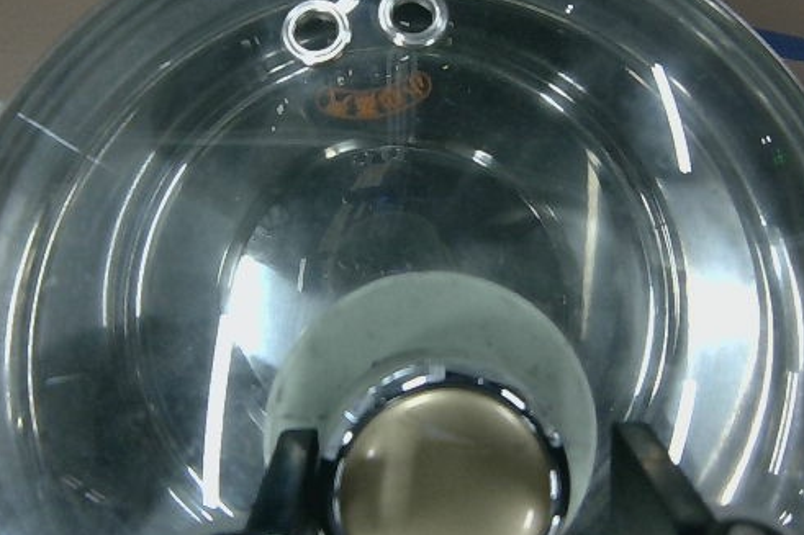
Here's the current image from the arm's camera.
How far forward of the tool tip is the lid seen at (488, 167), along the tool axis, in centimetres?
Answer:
The lid seen at (488, 167) is 5.9cm ahead.
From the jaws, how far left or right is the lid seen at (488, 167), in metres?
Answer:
I'd say 0.010m to the right.
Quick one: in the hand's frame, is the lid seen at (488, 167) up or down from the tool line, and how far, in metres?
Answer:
Move the gripper 0.057m up.
